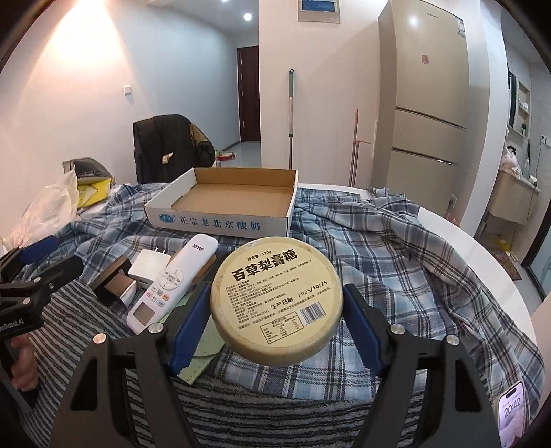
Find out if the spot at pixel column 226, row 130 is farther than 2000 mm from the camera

yep

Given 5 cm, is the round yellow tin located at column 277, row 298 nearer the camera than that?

nope

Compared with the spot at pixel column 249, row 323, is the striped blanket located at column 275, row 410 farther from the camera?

yep

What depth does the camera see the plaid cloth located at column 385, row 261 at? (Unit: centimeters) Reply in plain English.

Relative to the camera, the plaid cloth located at column 385, row 261 sits at a depth of 26 cm.

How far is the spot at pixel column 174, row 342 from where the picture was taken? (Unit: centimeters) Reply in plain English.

The depth of the spot at pixel column 174, row 342 is 6 cm.

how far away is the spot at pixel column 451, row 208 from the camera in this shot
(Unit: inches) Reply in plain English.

Along the camera's viewing axis, the spot at pixel column 451, row 208 is 47 in out.

